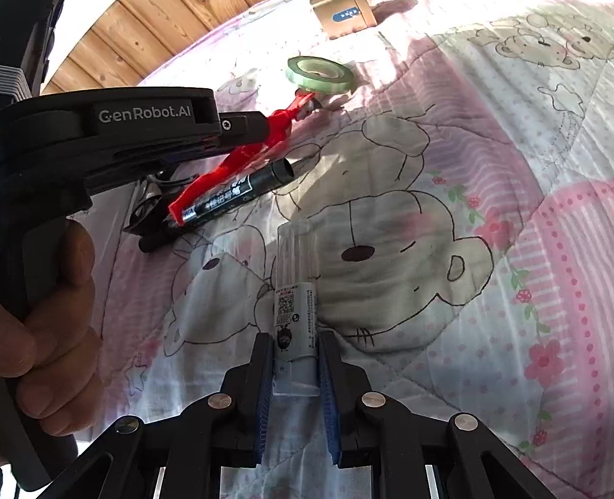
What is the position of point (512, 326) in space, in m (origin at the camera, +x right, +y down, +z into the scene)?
(0.075, 0.027, 0.091)

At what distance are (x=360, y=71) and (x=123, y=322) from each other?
0.857 feet

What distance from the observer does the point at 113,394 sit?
16.8 centimetres

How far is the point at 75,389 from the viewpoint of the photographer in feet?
0.280

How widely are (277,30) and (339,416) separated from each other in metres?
0.434

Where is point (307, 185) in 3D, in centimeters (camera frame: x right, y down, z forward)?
(0.0, -3.6, 16.8)

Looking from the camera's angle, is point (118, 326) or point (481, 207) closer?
point (481, 207)

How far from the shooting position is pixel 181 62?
18.55 inches

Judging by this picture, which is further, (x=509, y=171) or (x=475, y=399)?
(x=509, y=171)

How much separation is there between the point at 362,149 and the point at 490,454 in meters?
0.152

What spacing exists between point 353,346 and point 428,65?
0.187 meters

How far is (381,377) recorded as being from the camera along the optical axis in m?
0.106

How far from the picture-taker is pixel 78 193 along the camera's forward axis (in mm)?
69

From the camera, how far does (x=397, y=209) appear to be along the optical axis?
0.443ft

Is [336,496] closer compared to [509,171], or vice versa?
[336,496]

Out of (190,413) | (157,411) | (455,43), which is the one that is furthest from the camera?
(455,43)

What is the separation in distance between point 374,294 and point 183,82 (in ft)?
1.531

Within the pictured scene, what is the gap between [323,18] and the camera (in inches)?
9.11

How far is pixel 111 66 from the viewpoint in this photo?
0.469m

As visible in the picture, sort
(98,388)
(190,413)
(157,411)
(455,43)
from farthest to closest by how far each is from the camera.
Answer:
(455,43) → (157,411) → (98,388) → (190,413)

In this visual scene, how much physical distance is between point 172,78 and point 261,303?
52.9 cm

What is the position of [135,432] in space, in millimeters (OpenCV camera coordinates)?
(-43, 46, 58)

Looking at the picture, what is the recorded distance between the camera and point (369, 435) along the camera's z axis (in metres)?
0.068
